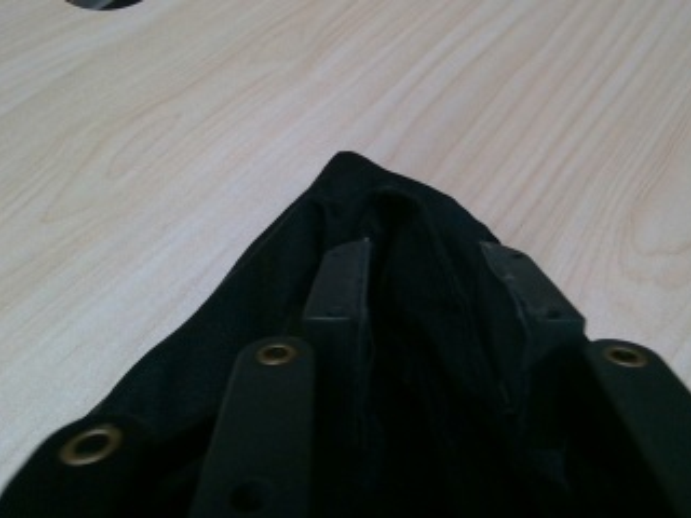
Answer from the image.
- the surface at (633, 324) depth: 15.8cm
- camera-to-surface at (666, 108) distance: 19.7cm
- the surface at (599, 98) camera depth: 19.9cm
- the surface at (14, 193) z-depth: 17.8cm
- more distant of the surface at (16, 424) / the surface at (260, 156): The surface at (260, 156)
